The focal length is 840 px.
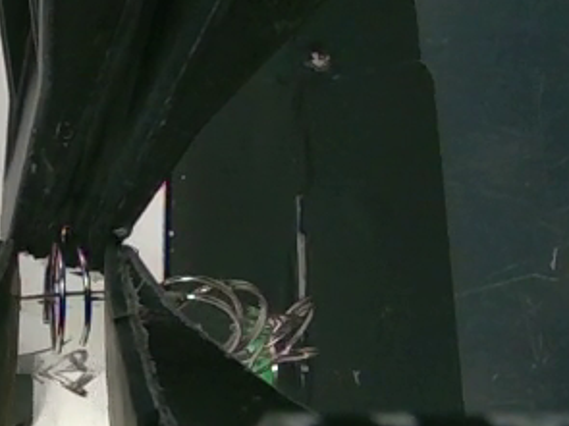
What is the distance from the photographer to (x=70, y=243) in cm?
14.3

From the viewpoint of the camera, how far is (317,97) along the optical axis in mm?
428

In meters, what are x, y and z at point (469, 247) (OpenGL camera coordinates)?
(0.083, -0.016, -0.424)

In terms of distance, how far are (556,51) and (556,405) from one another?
17.7 centimetres

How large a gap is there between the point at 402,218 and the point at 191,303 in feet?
0.356

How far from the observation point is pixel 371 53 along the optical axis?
44.1cm

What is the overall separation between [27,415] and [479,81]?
0.276 metres

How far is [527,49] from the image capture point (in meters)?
0.461

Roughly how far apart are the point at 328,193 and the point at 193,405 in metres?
0.339

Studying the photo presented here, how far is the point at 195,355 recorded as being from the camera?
0.306 feet

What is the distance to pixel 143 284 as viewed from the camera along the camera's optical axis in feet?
0.388

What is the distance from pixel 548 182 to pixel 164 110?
0.346 m

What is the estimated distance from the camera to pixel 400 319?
1.330ft

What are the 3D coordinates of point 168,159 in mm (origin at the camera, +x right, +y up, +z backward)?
(-19, 9, -134)

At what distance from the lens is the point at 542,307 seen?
0.423 metres

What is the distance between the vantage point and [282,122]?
421 mm

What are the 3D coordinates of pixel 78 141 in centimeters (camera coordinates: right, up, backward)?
(-3.2, 1.1, -12.7)
